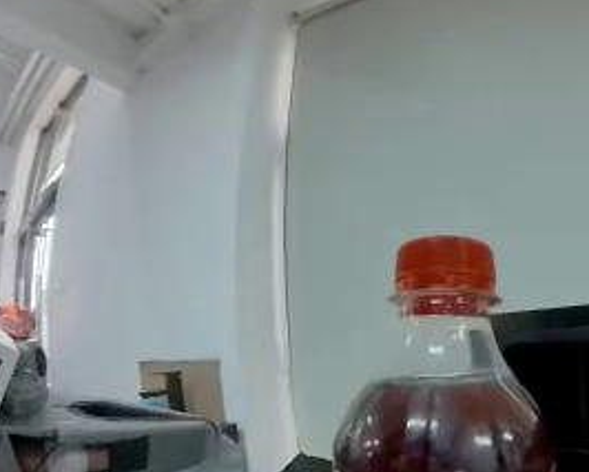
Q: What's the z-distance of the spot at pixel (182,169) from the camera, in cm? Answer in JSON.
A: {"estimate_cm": 160.3}
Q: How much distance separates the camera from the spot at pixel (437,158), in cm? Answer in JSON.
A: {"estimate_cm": 105.1}
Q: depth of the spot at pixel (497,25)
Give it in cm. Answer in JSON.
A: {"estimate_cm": 104.1}
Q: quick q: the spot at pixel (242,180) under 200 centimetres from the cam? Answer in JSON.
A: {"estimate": true}
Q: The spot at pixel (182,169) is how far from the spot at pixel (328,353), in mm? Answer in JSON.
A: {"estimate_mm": 1018}
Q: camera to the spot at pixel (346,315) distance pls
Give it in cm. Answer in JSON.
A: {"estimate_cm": 114.1}
